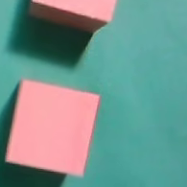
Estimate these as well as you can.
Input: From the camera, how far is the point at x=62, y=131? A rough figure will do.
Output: It's about 7in away.
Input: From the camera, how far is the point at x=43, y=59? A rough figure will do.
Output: It's about 8in away.
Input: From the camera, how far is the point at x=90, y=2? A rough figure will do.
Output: It's about 7in away.
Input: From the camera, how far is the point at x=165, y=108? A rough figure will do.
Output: It's about 8in away.
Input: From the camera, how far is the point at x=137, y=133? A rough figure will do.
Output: It's about 8in away.
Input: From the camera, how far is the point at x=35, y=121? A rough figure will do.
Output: It's about 7in away.
